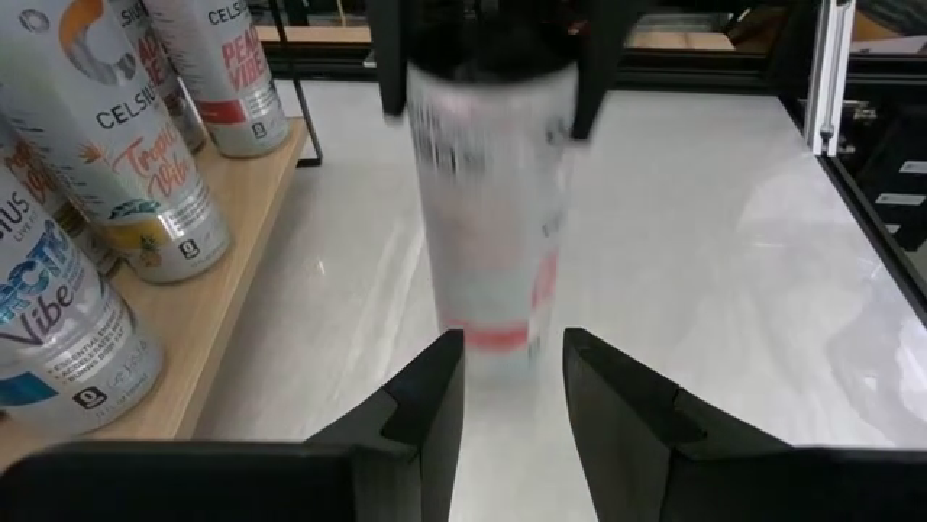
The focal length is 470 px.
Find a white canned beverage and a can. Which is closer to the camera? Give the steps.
White canned beverage: pixel (207, 31), depth ≈ 28.2 cm
Can: pixel (178, 100), depth ≈ 33.5 cm
Depths: 28.2 < 33.5
Closer: white canned beverage
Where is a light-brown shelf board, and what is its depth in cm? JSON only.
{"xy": [191, 309], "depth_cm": 24.8}
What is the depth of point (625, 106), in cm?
47.3
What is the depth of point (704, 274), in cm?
31.4
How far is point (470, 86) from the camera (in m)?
0.125
